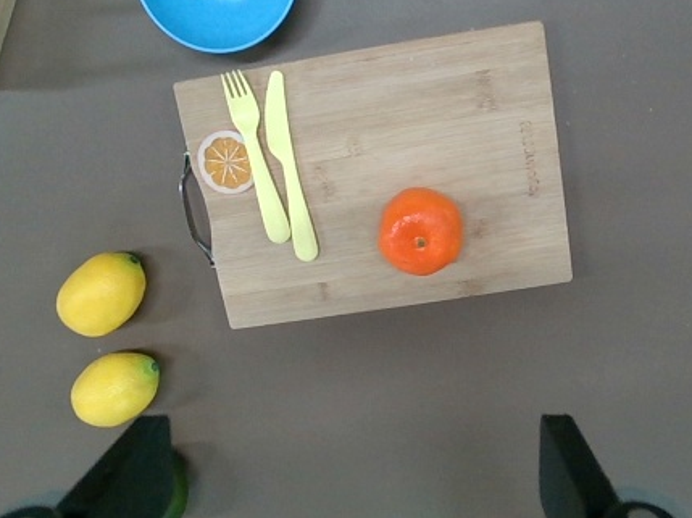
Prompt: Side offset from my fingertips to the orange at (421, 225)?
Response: 3 centimeters right.

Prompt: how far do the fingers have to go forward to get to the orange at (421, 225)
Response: 35 centimeters.

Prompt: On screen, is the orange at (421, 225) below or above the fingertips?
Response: Above.

